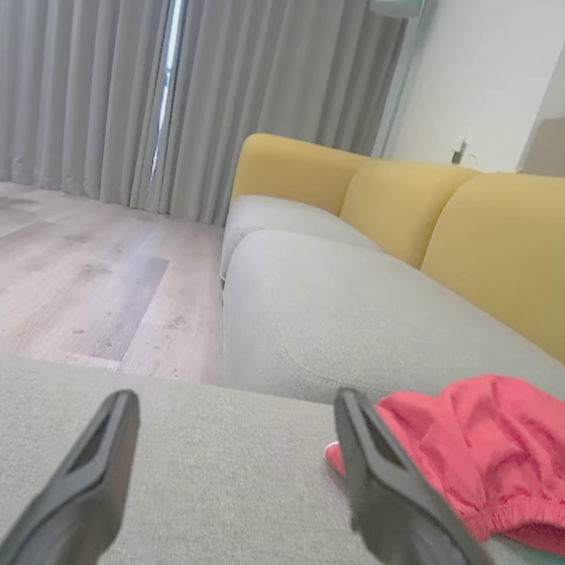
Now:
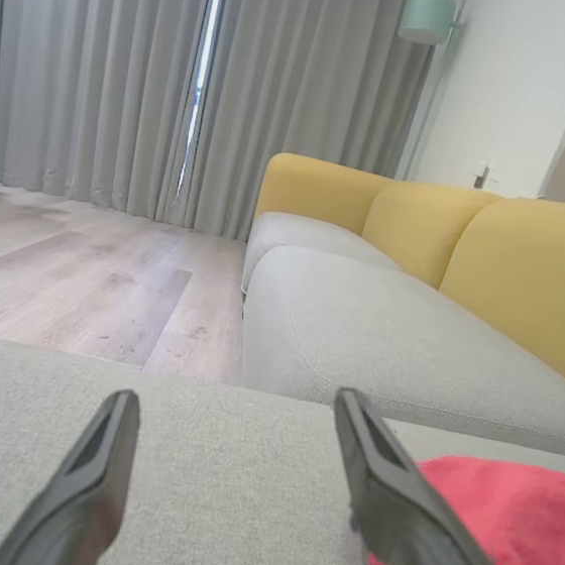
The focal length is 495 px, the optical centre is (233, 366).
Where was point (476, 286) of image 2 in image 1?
[458, 264]
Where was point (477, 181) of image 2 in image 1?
[455, 156]
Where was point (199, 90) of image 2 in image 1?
[168, 71]
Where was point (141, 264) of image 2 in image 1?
[116, 254]
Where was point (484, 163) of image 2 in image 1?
[462, 139]
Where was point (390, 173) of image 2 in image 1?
[367, 151]
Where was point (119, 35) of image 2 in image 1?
[83, 16]
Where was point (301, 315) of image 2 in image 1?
[281, 303]
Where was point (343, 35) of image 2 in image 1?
[314, 10]
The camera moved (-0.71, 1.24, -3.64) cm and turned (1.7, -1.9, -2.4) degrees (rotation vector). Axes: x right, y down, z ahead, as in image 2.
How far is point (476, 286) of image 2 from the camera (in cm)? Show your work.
Same point in image 1: (458, 264)
Lens distortion: small
Without the rotation = (458, 264) rotated by (-1.7, 1.9, 2.4) degrees = (481, 288)
Disparity in x = 481 − 476 = 5 px, too small to triangulate
Estimated depth ≈ 141.8 cm
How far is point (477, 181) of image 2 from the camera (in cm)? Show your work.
Same point in image 1: (455, 156)
Lens distortion: small
Without the rotation = (455, 156) rotated by (-1.7, 1.9, 2.4) degrees = (481, 180)
Disparity in x = 481 − 477 = 4 px, too small to triangulate
Estimated depth ≈ 220.1 cm
